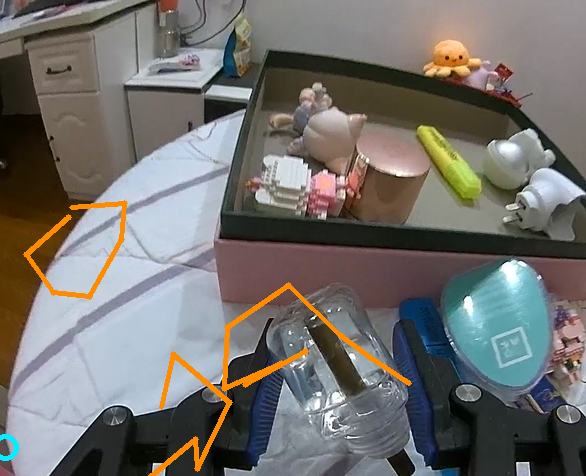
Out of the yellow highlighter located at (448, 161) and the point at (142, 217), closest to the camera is the point at (142, 217).
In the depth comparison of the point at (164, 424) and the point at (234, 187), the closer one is the point at (164, 424).
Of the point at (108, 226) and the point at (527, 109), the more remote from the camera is the point at (527, 109).
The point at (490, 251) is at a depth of 15.0 cm.
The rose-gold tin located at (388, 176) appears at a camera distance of 17.8 cm.
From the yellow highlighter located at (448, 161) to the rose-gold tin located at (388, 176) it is 12.1 cm.
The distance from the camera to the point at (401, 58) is 118.8 cm.
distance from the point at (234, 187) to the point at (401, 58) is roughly 131.6 cm
